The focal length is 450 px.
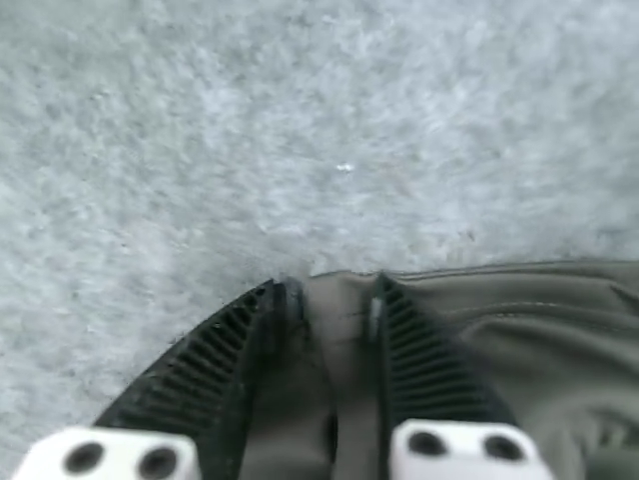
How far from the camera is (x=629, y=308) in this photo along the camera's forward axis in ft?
0.454

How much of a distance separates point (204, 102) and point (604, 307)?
0.132 meters

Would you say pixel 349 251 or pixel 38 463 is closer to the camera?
pixel 38 463

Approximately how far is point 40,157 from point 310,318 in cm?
8.9

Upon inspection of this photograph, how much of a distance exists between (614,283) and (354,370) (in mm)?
83

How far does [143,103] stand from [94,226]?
3.9 centimetres

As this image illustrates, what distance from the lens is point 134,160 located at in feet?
0.413

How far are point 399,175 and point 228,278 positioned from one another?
0.199ft

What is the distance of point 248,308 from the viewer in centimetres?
11.9

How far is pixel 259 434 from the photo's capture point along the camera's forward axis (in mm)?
145

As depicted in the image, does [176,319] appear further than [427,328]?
Yes

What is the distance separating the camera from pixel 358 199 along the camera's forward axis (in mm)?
136

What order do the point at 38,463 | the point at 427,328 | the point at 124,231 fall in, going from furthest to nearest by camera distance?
1. the point at 124,231
2. the point at 427,328
3. the point at 38,463

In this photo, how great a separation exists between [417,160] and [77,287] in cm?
10.9

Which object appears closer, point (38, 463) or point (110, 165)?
point (38, 463)

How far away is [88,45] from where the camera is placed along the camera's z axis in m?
0.115

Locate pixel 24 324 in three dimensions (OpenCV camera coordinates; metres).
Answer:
(-0.091, 0.028, 0.143)

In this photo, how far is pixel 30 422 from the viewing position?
15.9 cm

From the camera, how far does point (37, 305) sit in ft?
0.462

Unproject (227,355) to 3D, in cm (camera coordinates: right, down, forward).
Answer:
(-2.0, 2.8, 10.3)

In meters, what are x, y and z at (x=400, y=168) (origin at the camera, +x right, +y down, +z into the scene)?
(0.025, -0.019, 0.132)

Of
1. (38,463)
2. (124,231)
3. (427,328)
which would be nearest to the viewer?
(38,463)

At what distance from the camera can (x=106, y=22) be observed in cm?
11.3
